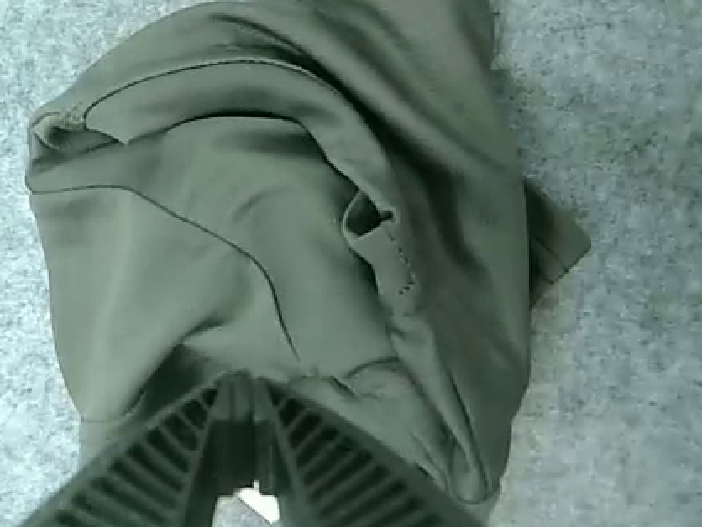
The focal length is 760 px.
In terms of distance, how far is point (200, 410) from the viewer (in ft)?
0.39

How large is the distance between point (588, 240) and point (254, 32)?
0.12m

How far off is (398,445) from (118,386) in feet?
0.29

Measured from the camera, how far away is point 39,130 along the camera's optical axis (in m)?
0.24

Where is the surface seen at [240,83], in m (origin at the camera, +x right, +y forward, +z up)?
(-0.032, 0.221, 0.053)

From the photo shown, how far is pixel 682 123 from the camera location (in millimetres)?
257

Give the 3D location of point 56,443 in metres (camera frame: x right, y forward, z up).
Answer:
(-0.109, 0.274, -0.067)

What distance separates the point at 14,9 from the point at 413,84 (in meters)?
0.15

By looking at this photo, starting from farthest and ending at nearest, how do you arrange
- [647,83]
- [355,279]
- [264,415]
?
[647,83] → [355,279] → [264,415]

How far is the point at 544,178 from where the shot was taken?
259 mm

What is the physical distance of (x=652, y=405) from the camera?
26.3 centimetres

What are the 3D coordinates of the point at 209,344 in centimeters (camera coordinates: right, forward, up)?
(-4.1, 21.6, -2.4)

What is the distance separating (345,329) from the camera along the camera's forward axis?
0.20m

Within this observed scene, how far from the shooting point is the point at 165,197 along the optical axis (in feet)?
0.75

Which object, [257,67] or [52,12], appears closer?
[257,67]

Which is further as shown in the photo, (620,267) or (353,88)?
(620,267)

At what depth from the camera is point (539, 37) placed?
0.26 m

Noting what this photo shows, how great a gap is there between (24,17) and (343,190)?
0.14 m

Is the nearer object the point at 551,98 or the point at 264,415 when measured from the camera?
the point at 264,415

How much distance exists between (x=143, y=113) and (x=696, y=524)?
0.23 meters

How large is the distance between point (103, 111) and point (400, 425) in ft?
0.42

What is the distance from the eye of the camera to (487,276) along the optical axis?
0.22m

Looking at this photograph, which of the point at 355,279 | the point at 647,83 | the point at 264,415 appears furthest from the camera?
the point at 647,83
